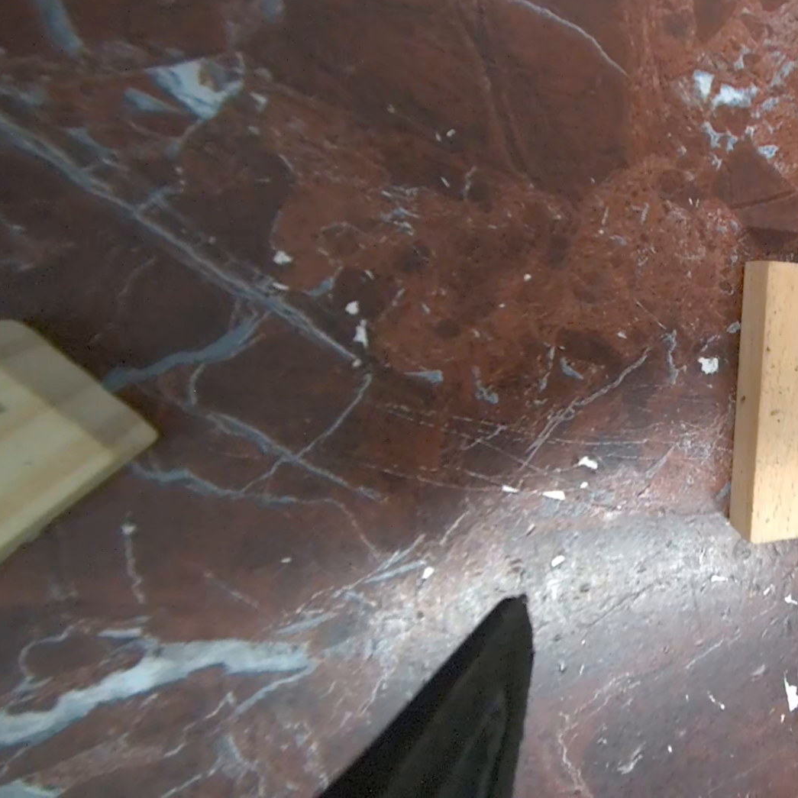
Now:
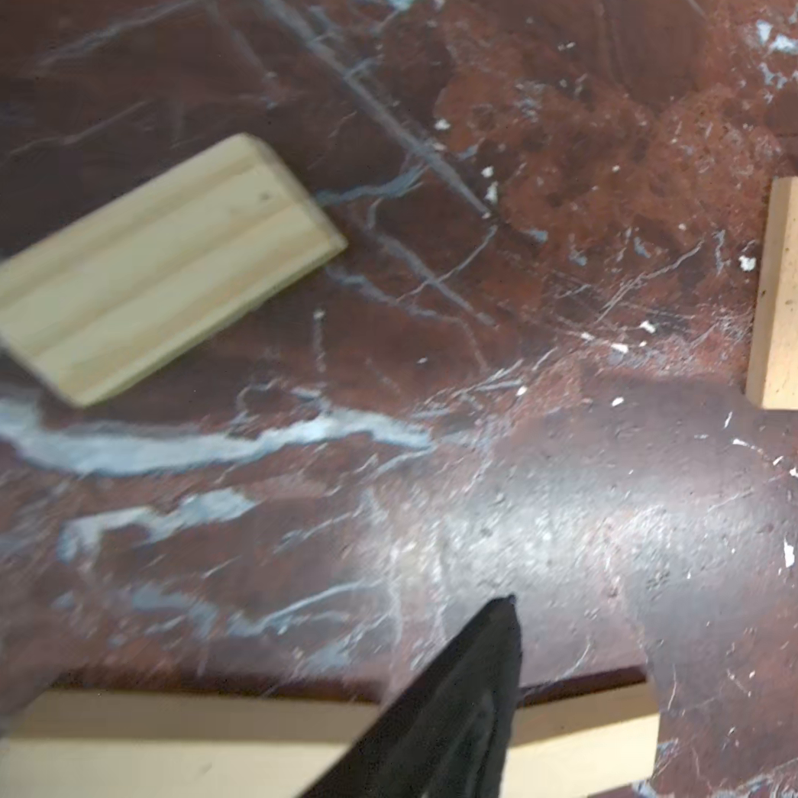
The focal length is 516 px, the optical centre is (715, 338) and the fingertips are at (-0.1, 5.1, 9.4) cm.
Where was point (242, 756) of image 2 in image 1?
out of view
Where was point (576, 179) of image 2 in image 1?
[475, 297]
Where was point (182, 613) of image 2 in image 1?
out of view
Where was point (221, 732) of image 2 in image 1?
out of view
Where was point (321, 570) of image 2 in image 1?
out of view
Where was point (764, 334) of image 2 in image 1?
[747, 454]
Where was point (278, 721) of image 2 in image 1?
out of view
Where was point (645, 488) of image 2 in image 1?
[604, 658]
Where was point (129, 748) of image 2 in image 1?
out of view
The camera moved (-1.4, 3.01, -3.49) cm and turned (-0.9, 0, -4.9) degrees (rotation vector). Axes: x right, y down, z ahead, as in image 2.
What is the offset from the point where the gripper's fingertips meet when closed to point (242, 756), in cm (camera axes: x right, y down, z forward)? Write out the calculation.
Match in image 1: out of view, so can't triangulate
Estimated depth ≈ 13.6 cm
Right of the camera ≈ -12.5 cm
Down from the camera ≈ 10.4 cm
From the fingertips = (right, down, depth) − fingertips = (-12.5, 10.4, 13.6) − (-0.1, 5.1, 9.4) = (-12.4, 5.3, 4.2) cm
Is that point where the fingertips would close? no
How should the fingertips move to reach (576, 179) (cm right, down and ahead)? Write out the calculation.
Match in image 1: (475, 297)
Lens distortion: small
With the camera's turn undone = (475, 297) rotated by (0.9, 0, 4.9) degrees = (479, 268)
Disparity in x = 479 − 576 = -97 px
Pixels from centre = 479 − 715 = -236 px
Depth = (focal length × move right − pixels from centre × move ahead) ÷ disparity = (516 × (-1.4) − (-236) × (-3.49)) ÷ (-97) = (-722.4 − 823.64) ÷ (-97) = -1546.04 ÷ (-97) = 15.9 cm
Right of the camera ≈ -4.3 cm
Down from the camera ≈ -4.6 cm
From the fingertips = (right, down, depth) − fingertips = (-4.3, -4.6, 15.9) − (-0.1, 5.1, 9.4) = (-4.2, -9.7, 6.5) cm
Is that point where the fingertips would close? no
